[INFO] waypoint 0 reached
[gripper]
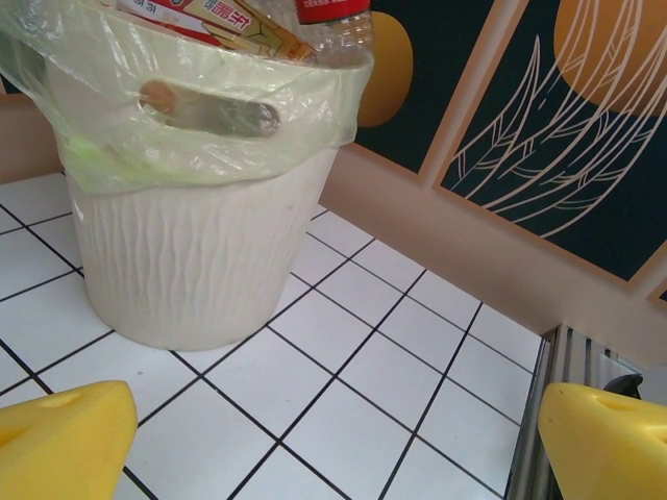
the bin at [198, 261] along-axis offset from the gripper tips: 22.6 cm
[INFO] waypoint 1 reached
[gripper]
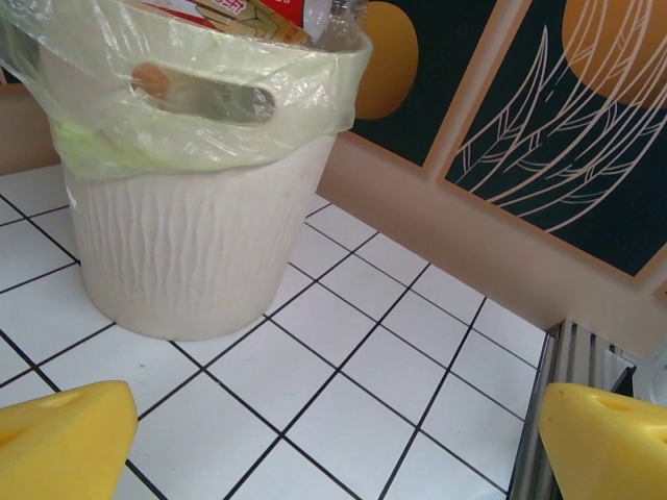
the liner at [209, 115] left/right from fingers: 7.9 cm left
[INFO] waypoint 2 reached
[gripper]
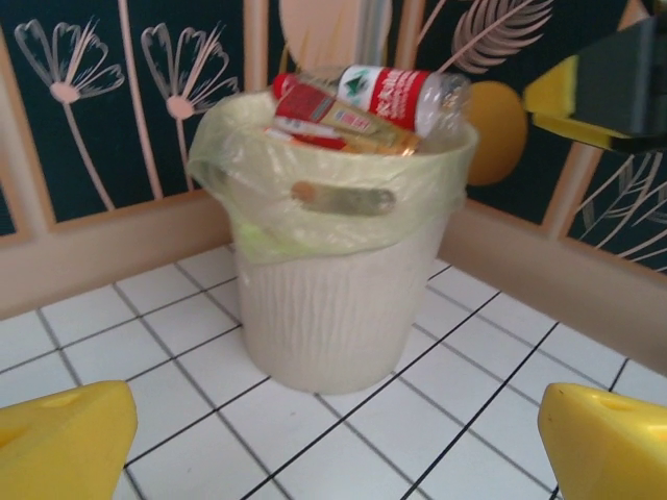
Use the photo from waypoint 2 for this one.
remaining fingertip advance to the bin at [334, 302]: 26.0 cm
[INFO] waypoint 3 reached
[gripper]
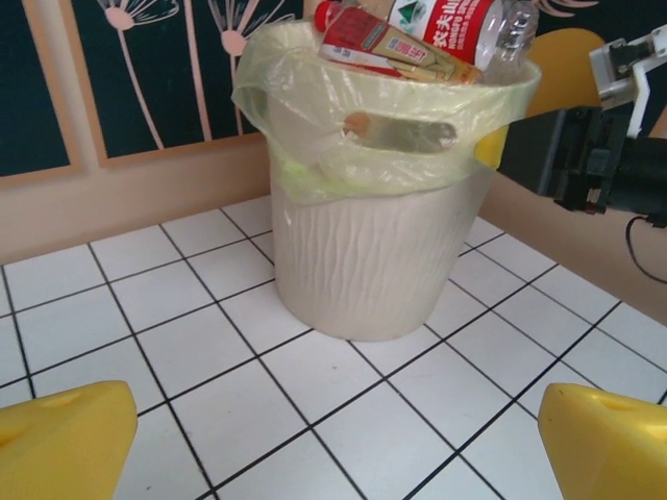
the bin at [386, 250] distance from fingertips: 28.8 cm
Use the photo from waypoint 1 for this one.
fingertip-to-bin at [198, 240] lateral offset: 10.6 cm left
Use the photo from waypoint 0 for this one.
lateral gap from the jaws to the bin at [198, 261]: 11.0 cm left
